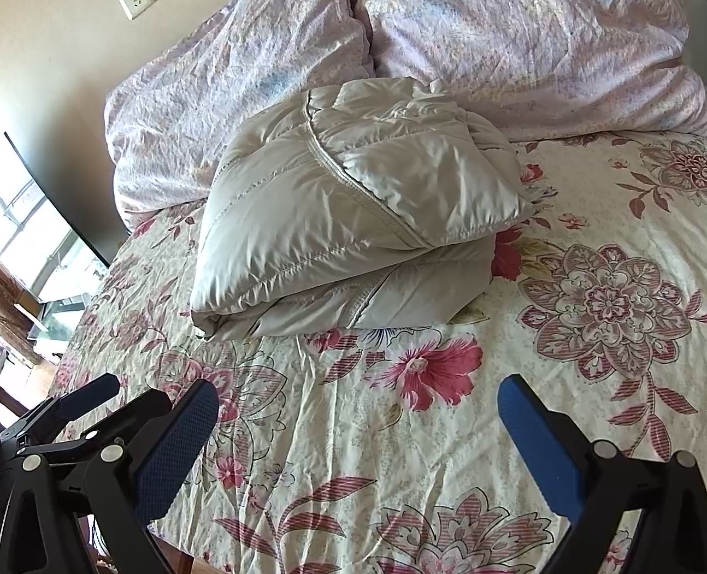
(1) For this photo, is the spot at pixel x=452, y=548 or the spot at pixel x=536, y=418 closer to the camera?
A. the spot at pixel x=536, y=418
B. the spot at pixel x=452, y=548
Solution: A. the spot at pixel x=536, y=418
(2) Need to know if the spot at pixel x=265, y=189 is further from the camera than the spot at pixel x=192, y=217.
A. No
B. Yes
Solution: A. No
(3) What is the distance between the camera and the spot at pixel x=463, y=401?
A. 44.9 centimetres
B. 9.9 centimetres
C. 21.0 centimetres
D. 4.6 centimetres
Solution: C. 21.0 centimetres
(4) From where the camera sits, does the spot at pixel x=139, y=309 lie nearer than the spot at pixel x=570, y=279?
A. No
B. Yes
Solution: A. No
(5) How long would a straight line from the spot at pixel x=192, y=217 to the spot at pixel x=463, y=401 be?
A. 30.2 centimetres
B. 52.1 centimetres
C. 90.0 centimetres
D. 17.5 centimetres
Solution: B. 52.1 centimetres
